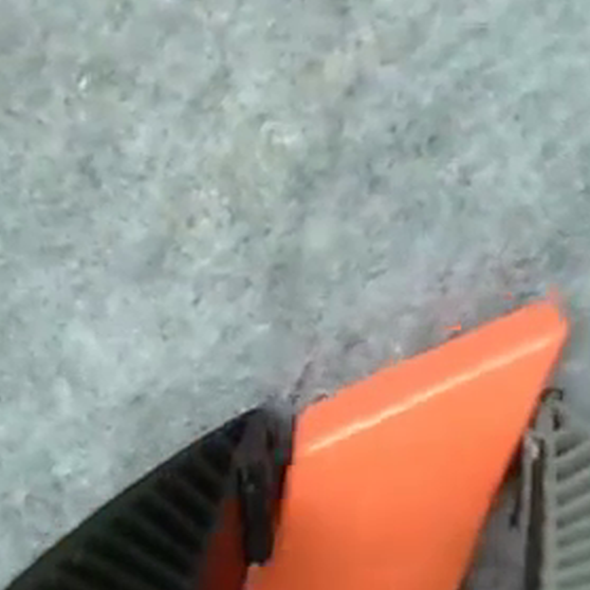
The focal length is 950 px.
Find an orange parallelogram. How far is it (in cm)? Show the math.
Location: (398, 466)
Opposite edges: (288, 473), (473, 552)
Apparent span = √((473 - 288)² + (552 - 473)²) = 201 px
Actual span ≈ 2.5 cm
Depth = focal length · actual span / apparent span = 950 · 2.5 / 201 = 11.8 cm
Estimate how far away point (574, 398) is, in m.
0.110
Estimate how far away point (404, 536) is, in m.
0.114
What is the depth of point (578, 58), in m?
0.093
